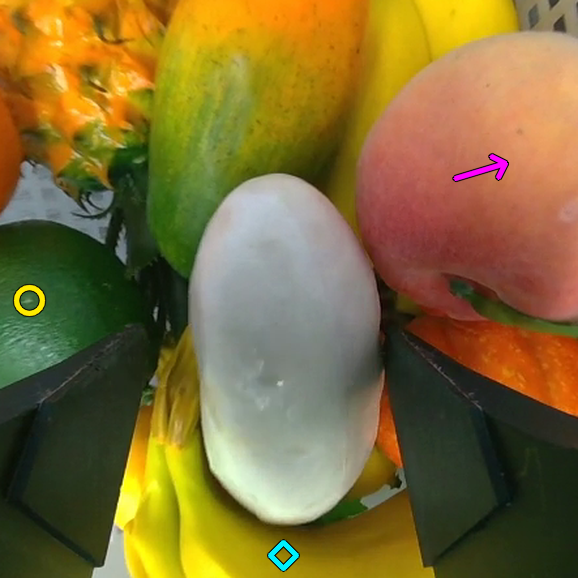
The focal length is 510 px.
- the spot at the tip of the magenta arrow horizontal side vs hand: right
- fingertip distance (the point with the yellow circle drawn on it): 0.08 m
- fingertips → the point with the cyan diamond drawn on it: 0.08 m
